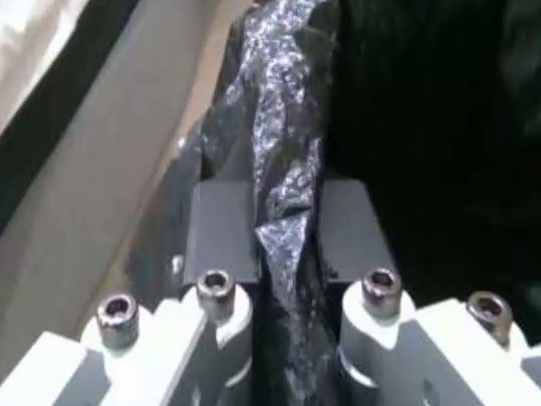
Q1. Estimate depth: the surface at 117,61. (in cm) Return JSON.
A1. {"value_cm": 83.7}

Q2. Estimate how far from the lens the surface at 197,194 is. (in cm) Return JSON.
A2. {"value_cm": 11.6}

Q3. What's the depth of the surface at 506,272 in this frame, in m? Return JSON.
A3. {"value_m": 0.216}

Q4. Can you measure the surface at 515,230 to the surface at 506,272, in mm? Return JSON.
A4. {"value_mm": 15}

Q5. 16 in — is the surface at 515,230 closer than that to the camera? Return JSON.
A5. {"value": true}

